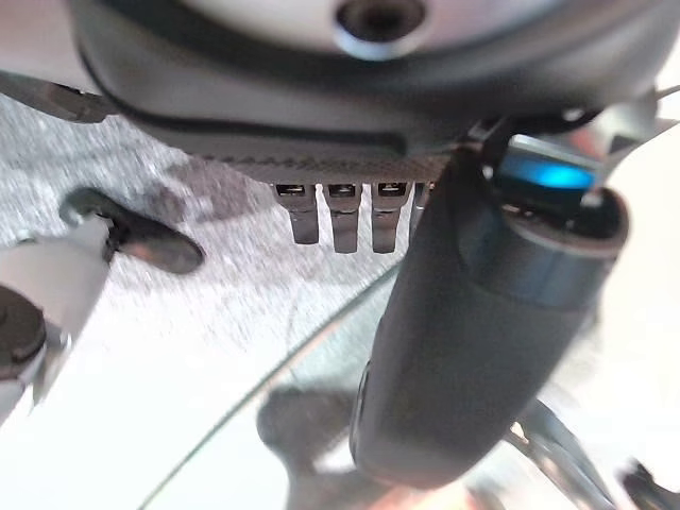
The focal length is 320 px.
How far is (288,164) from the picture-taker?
0.246 feet

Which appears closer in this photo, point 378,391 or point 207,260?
point 378,391

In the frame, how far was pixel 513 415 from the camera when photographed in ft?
0.252

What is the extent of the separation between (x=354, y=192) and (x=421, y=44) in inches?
3.33

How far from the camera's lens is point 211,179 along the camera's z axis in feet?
1.667

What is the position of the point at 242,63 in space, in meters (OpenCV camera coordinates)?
(-0.016, -0.029, 0.046)

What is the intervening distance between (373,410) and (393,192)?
0.077 meters

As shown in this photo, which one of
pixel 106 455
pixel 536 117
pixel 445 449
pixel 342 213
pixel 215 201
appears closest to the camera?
pixel 536 117

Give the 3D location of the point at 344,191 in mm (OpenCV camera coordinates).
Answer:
(-5, -30, 127)

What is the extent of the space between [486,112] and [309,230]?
4.82 inches

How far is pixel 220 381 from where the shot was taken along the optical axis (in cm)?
67.8

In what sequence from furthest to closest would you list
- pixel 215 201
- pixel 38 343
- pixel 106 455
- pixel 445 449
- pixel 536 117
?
pixel 106 455
pixel 215 201
pixel 38 343
pixel 445 449
pixel 536 117

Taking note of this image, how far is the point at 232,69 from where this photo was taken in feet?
0.152

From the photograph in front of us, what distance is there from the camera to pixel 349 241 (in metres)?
0.180

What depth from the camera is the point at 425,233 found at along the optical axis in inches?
2.82

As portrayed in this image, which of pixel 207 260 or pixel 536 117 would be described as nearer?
pixel 536 117

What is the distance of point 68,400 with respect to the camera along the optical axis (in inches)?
24.21

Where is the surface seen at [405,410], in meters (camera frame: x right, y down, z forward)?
(0.013, 0.038, 0.087)

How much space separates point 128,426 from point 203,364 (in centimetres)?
22.3

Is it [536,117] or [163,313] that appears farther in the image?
[163,313]

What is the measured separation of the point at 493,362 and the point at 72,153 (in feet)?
2.007

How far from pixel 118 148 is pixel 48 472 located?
0.737 meters

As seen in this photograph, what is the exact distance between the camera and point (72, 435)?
65.5 cm
